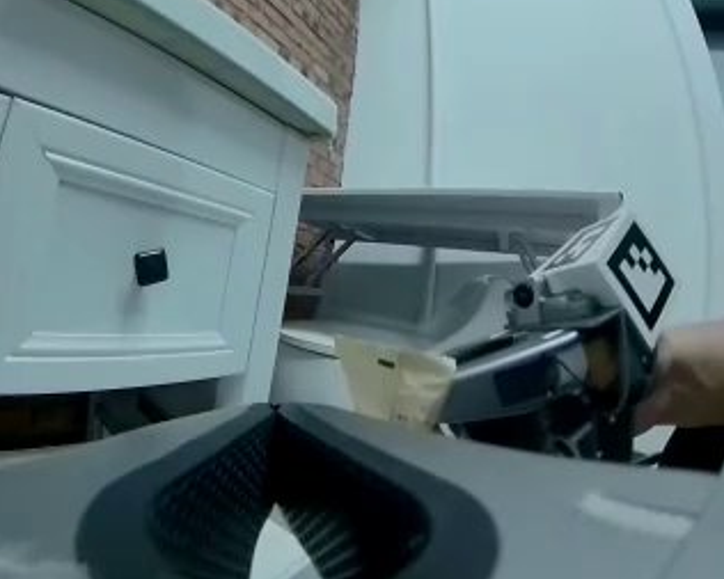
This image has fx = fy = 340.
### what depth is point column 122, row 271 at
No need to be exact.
10 in

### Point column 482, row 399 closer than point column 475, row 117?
yes

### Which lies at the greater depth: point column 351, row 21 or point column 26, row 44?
point column 351, row 21

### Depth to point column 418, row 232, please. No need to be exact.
36 in

